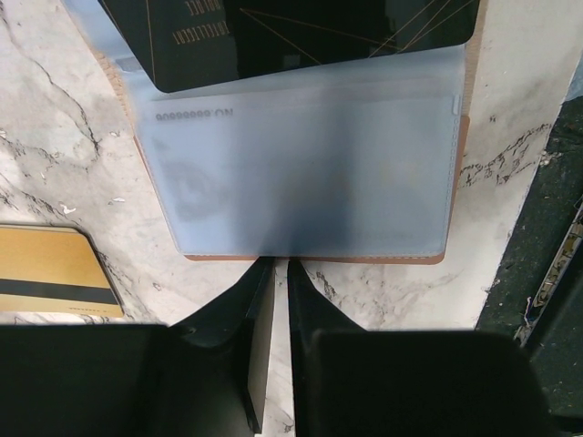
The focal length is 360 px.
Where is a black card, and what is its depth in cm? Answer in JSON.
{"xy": [189, 45], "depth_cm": 8.9}
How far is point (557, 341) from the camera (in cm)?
16.7
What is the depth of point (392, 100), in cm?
9.3
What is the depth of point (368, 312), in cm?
16.6
